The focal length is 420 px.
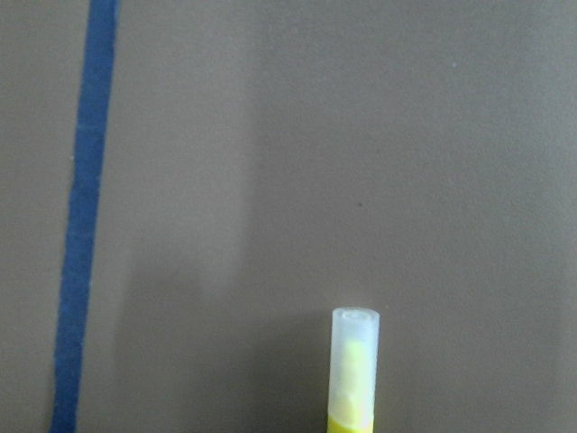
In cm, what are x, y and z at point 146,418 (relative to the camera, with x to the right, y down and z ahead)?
(-5.1, 7.2, 14.8)

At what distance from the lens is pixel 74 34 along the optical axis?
5.38 inches

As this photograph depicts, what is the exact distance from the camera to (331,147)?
14.1 centimetres

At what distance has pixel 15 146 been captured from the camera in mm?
140

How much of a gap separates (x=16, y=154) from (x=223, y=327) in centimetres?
9.1

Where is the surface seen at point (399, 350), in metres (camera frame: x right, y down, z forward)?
(0.039, 0.048, 0.148)

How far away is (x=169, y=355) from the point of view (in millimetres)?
147

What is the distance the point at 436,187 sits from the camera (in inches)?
5.63

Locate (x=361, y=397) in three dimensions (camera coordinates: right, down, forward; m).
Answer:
(0.024, 0.061, 0.140)

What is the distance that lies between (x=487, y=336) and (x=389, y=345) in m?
0.035

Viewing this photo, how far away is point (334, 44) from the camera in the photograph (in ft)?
0.454

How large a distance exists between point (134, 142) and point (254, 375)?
0.091 m

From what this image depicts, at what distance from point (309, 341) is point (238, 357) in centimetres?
2.6

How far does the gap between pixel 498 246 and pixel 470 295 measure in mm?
20

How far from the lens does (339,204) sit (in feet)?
0.469

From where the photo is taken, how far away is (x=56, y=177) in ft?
0.462

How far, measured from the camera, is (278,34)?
0.452 ft

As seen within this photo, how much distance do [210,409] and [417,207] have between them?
10.2 centimetres
